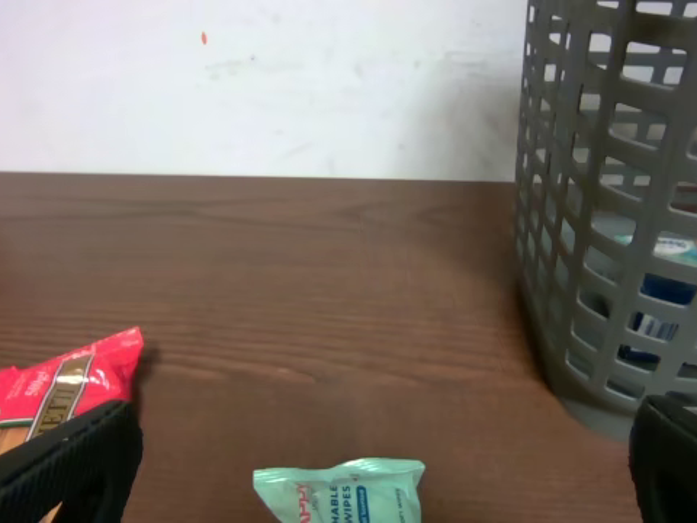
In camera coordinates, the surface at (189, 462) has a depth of 27.0 centimeters.
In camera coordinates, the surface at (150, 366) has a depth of 33.5 centimeters.
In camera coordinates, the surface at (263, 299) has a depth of 40.0 centimeters.
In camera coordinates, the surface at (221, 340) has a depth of 35.8 centimeters.
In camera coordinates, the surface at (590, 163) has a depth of 22.6 centimeters.
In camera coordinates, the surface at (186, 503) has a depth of 25.0 centimeters.
